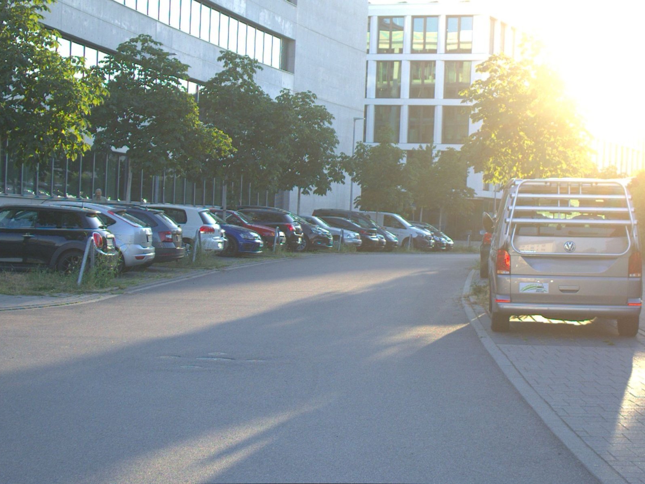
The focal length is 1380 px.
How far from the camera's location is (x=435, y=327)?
18.7 meters

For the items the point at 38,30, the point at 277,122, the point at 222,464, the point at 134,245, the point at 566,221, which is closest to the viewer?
the point at 222,464

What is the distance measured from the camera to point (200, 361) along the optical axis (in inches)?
554

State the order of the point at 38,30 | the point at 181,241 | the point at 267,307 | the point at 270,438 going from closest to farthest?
the point at 270,438, the point at 267,307, the point at 38,30, the point at 181,241

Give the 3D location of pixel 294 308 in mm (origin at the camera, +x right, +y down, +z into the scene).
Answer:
(-437, 1030, 21656)

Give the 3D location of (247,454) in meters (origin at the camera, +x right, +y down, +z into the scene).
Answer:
(-0.48, 1.35, 8.86)

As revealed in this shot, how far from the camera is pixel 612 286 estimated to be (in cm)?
1677

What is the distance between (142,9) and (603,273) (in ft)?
116

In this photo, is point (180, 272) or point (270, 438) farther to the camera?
point (180, 272)

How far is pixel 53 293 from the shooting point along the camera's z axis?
74.0 feet

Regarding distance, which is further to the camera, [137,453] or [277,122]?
[277,122]

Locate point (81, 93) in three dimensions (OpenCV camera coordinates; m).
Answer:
(-4.09, -2.50, 23.41)

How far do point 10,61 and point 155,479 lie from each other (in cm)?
1788

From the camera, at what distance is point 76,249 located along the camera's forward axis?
25.7m

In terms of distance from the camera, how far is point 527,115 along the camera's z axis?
22.8 m

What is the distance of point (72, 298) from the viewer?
22239 mm

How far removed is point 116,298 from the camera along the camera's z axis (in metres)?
23.0

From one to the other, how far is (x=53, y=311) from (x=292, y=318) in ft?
11.6

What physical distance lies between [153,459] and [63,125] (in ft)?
53.7

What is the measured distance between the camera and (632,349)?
16.3 meters

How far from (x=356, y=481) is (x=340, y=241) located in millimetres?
43257

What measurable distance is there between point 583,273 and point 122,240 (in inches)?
474

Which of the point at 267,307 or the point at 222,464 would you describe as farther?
the point at 267,307
